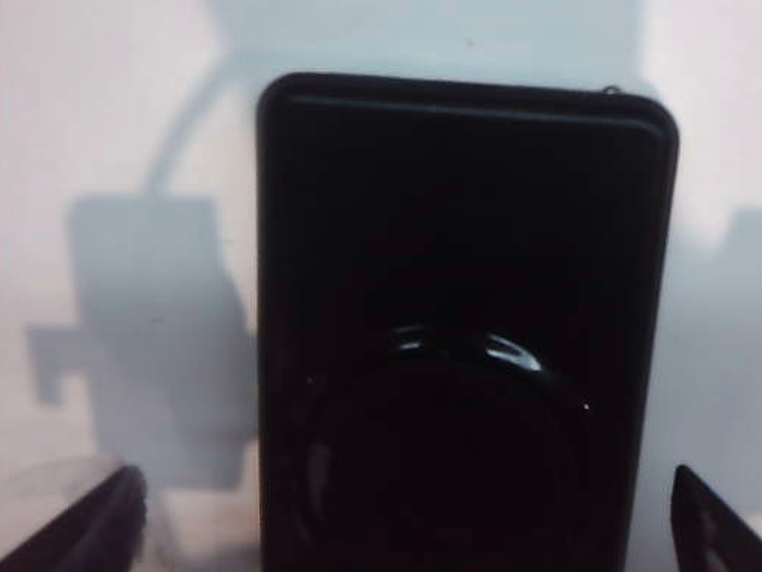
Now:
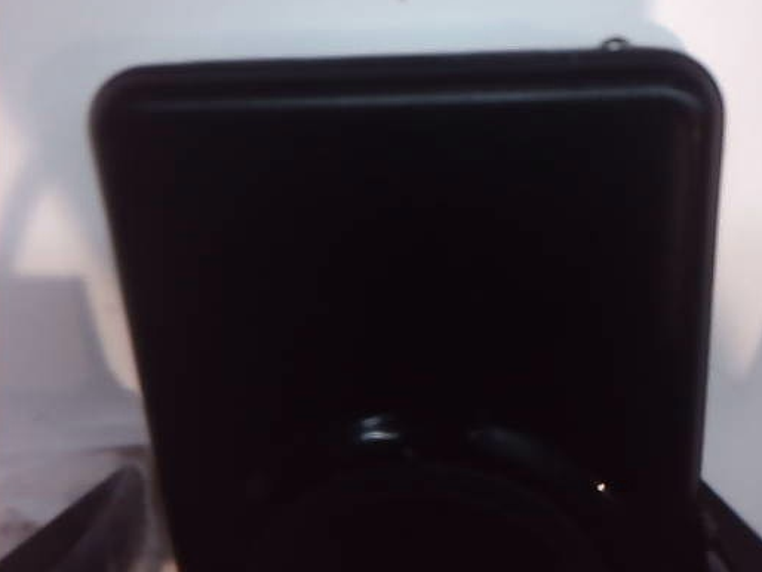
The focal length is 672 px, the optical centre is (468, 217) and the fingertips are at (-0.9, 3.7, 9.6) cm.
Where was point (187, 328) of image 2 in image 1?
[301, 249]
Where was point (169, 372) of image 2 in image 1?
[283, 280]
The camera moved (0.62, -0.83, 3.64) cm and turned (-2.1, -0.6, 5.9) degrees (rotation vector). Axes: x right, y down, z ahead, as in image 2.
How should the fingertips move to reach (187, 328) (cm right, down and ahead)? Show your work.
Same point in image 1: (301, 249)
Lens distortion: small
Without the rotation = (301, 249) rotated by (2.1, 0.6, -5.9) degrees = (312, 241)
Shift in x = 312 - 187 = 125 px
Pixels from centre = 312 - 468 = -156 px
Depth = (focal length * move right - pixels from centre * move ahead) / shift = (672 * 0.62 - (-156) * 3.64) / 125 = (416.64 - (-567.84)) / 125 = 984.48 / 125 = 7.9 cm
Right of the camera = (x - centre x) * depth / focal length = (187 - 468) * 7.9 / 672 = -3.3 cm
Down from the camera = (y - centre y) * depth / focal length = (328 - 217) * 7.9 / 672 = 1.3 cm
Offset = (right, down, depth) - fingertips = (-3.3, 1.3, 7.9) - (-0.9, 3.7, 9.6) = (-2.4, -2.4, -1.7) cm
Between the fingers? no
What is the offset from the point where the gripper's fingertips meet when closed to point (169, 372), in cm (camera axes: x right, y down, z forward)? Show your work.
Same point in image 1: (283, 280)
Lens distortion: small
Without the rotation = (283, 280) rotated by (2.1, 0.6, -5.9) degrees = (297, 273)
Shift in x = 297 - 169 = 128 px
Pixels from centre = 297 - 468 = -171 px
Depth = (focal length * move right - pixels from centre * move ahead) / shift = (672 * 0.62 - (-171) * 3.64) / 128 = (416.64 - (-622.44)) / 128 = 1039.08 / 128 = 8.1 cm
Right of the camera = (x - centre x) * depth / focal length = (169 - 468) * 8.1 / 672 = -3.6 cm
Down from the camera = (y - centre y) * depth / focal length = (372 - 217) * 8.1 / 672 = 1.9 cm
Offset = (right, down, depth) - fingertips = (-3.6, 1.9, 8.1) - (-0.9, 3.7, 9.6) = (-2.7, -1.8, -1.5) cm
Between the fingers? no
